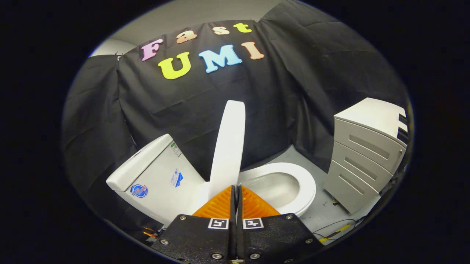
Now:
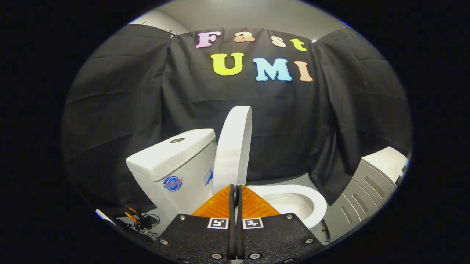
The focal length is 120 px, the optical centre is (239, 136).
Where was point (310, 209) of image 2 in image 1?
[297, 188]
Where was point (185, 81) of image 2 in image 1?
[141, 96]
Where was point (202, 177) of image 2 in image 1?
[168, 180]
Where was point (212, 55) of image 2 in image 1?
[159, 63]
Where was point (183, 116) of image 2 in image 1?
[151, 130]
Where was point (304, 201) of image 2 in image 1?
[290, 179]
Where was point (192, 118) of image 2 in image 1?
[160, 130]
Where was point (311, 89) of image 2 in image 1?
[266, 64]
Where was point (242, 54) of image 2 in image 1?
[187, 53]
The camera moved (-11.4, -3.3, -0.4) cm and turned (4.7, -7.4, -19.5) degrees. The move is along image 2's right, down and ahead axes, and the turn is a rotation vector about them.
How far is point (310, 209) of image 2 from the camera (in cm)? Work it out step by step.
Match in image 1: (297, 188)
Lens distortion: too large to triangulate
Estimated depth ≈ 33.6 cm
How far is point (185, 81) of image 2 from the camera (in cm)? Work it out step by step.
Match in image 1: (141, 96)
Lens distortion: too large to triangulate
Estimated depth ≈ 94.6 cm
